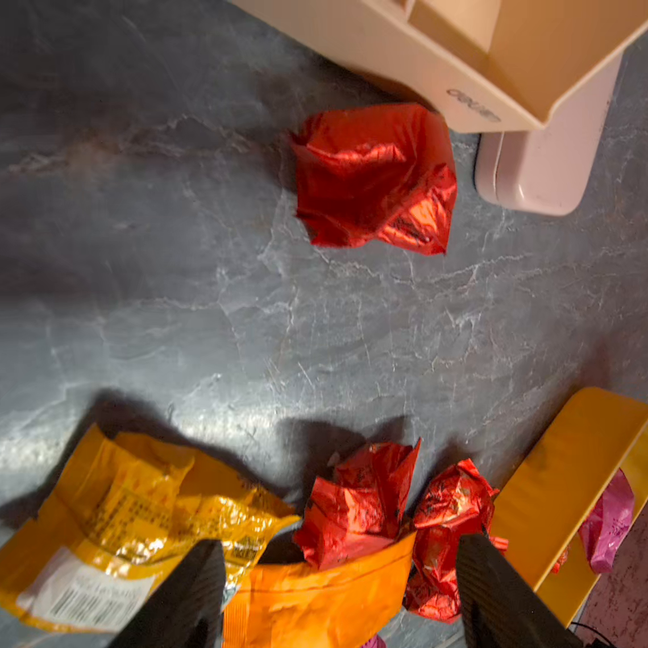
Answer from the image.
- is the pink bag located at (605, 529) on the gripper's right side
a: No b: Yes
- b
- How much more must the gripper move forward for its fingers to be level with the yellow barcode packet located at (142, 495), in centimeters?
- 3.0 centimeters.
- Lateral offset direction of the yellow barcode packet relative to the TCP: left or right?
a: left b: right
- a
- Is the pink bag located at (605, 529) beyond where the jaws end up after a 14 centimeters advance along their pointing direction?
a: Yes b: No
- a
